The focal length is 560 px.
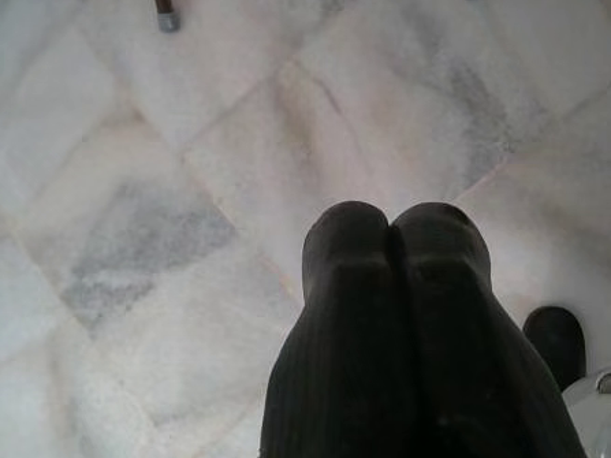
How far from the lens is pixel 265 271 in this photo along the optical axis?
646 millimetres

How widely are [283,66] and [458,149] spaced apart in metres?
0.223

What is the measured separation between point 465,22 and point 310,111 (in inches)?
7.82

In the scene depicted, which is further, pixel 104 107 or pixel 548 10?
pixel 104 107

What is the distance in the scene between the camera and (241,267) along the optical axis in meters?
0.653

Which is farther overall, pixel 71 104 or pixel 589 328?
pixel 71 104

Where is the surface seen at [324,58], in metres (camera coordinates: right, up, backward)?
(0.022, 0.196, -0.634)

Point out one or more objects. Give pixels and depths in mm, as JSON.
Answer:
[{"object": "tiled floor", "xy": [112, 222], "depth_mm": 692}]

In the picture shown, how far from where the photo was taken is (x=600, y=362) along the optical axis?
55.8cm

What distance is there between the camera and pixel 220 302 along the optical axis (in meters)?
0.658

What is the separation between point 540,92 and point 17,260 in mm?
654

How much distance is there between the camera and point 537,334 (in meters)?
0.558

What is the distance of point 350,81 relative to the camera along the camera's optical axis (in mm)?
627

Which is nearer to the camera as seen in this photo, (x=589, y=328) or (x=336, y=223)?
(x=336, y=223)

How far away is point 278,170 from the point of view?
64.4 cm

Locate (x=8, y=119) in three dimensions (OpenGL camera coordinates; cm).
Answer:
(-37.5, 13.9, -73.0)

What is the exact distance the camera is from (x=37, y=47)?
0.722m

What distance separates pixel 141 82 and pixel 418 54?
1.094ft
